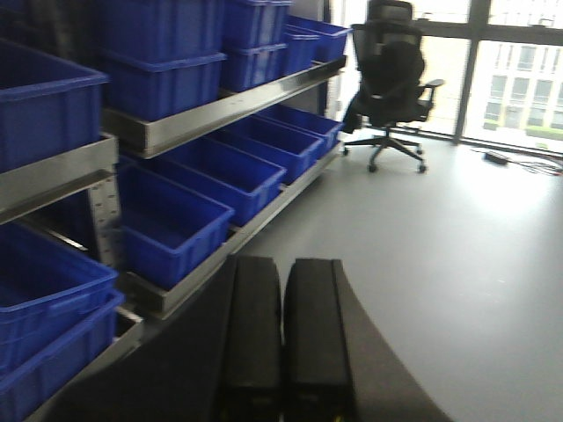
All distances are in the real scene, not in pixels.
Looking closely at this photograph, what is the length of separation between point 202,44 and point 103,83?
18.97 inches

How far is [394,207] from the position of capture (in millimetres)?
2605

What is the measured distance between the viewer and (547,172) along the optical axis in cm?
320.1

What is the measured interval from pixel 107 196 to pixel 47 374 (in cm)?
40.2

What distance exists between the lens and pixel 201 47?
1296mm

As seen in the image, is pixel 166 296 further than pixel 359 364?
Yes

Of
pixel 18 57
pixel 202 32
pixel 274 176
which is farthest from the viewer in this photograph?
pixel 274 176

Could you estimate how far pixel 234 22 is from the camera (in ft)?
4.905

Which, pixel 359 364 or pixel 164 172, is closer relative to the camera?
pixel 359 364

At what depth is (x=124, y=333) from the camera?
1.152 m

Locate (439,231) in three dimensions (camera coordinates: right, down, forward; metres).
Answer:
(0.903, 0.213, 2.344)

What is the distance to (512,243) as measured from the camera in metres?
2.257

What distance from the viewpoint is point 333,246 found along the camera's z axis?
2171 mm

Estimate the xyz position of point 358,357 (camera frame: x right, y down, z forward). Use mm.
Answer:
(16, 31, 82)

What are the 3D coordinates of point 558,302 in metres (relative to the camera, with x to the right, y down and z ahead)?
(1.196, 0.463, 1.824)

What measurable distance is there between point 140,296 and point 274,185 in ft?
2.992

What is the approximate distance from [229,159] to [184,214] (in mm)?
637

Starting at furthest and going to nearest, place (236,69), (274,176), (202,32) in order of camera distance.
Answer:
(274,176) > (236,69) > (202,32)

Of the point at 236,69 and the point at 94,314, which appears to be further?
the point at 236,69

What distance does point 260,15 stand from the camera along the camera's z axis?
4.885 ft

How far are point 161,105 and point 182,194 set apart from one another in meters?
0.626

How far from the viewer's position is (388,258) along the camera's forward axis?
2099 millimetres

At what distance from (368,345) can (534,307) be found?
205.9cm
